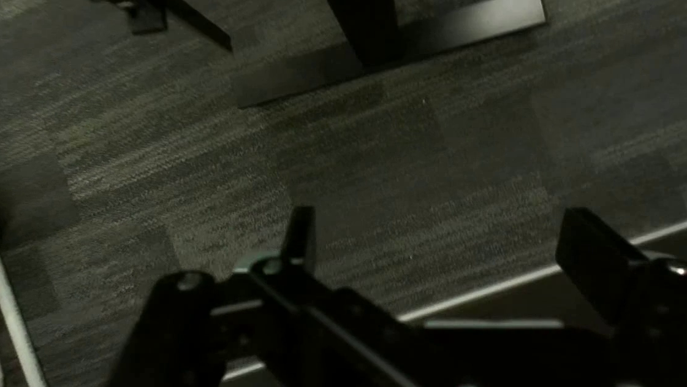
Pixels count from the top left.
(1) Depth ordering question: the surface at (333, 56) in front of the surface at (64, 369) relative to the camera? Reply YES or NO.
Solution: YES
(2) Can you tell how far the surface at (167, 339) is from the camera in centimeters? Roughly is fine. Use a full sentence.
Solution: The surface at (167, 339) appears at a camera distance of 9 cm.
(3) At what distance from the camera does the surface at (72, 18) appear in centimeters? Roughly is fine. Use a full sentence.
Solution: The depth of the surface at (72, 18) is 114 cm.
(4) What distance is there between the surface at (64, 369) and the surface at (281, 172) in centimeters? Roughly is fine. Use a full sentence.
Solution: As the crow flies, the surface at (64, 369) to the surface at (281, 172) is 78 cm.
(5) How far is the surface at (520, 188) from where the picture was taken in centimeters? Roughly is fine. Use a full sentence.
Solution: As far as I can tell, the surface at (520, 188) is 97 cm from the camera.
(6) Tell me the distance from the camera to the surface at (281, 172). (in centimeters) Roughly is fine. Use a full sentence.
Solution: The z-distance from the camera to the surface at (281, 172) is 106 cm.
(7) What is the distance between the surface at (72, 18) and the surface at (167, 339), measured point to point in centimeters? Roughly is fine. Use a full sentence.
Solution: distance from the surface at (72, 18) to the surface at (167, 339) is roughly 131 cm
